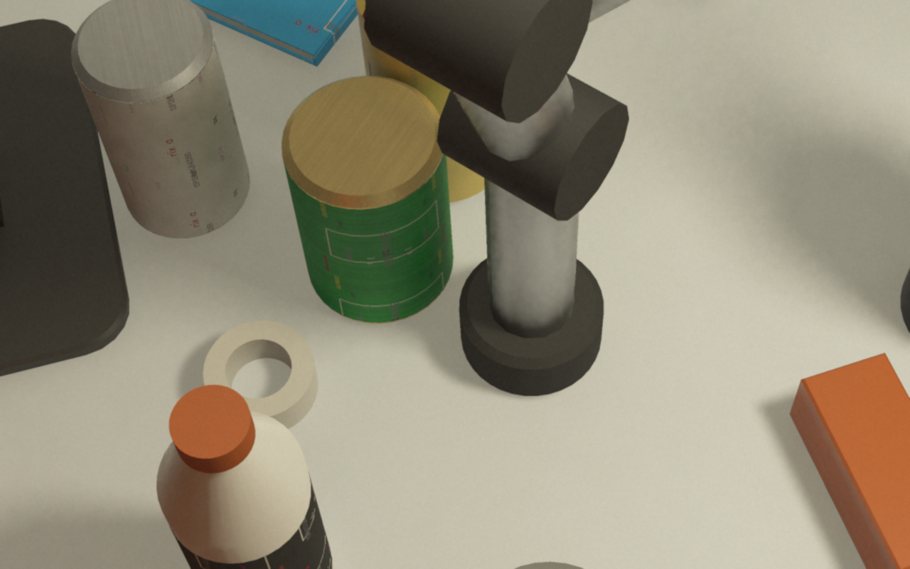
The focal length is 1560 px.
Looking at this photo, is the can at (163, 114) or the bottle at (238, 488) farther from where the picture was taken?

The can.

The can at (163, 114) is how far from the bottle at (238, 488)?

Straight line: 8.3 inches.

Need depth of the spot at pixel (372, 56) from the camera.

Around 28.6 inches.

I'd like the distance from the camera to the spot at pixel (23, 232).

I'd say 31.5 inches.

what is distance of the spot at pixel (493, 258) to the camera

Roughly 27.1 inches.

